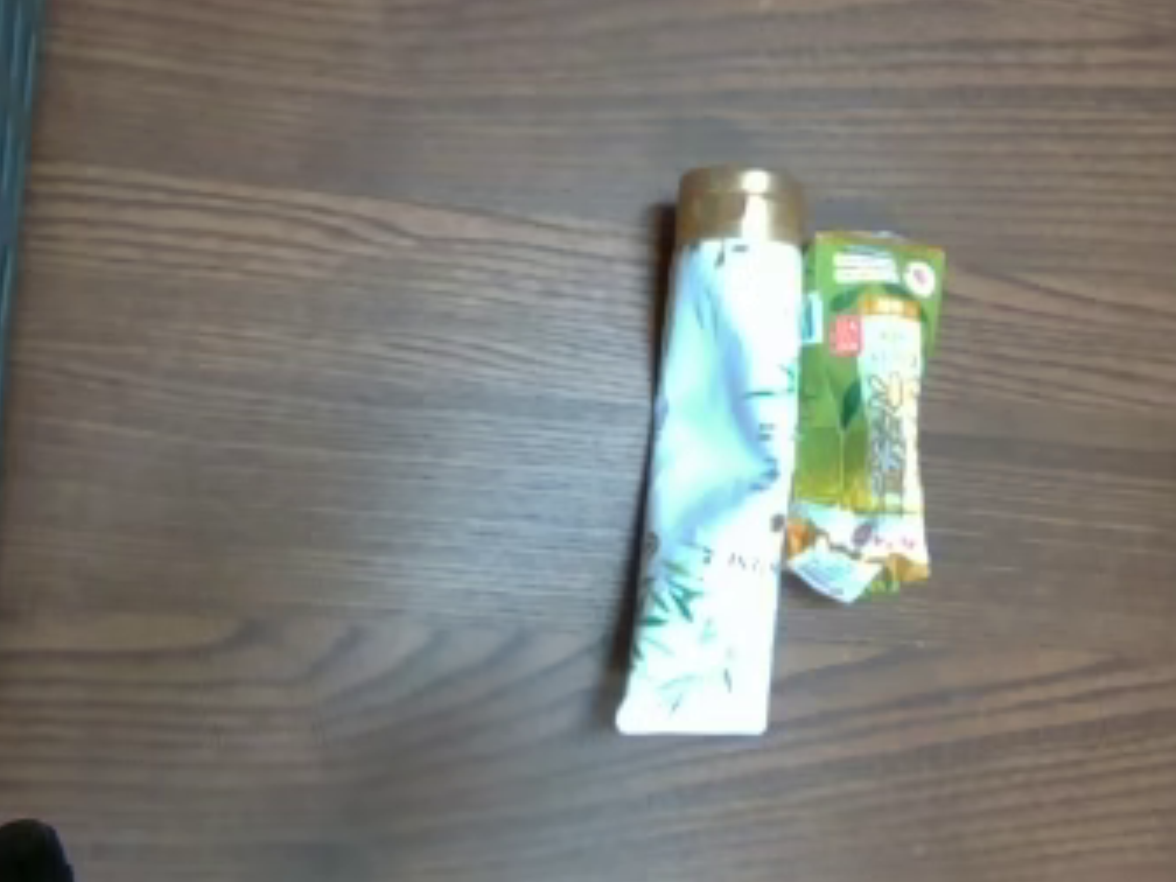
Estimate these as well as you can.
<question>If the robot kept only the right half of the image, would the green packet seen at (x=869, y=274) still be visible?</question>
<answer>Yes</answer>
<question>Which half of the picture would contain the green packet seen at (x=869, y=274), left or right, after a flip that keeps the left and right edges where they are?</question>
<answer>Right</answer>
